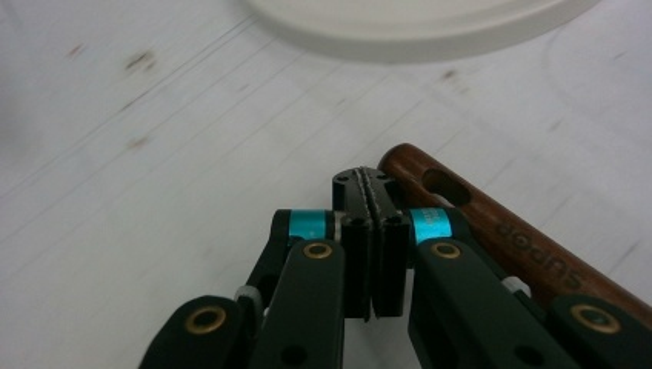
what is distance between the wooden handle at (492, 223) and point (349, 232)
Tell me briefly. Best guess: 3.5 cm.
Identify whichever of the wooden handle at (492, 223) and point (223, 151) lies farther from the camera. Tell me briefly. It's point (223, 151).
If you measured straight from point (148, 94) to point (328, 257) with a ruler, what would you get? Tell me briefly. 14.0 cm or so.
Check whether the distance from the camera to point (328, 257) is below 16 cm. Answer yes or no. yes
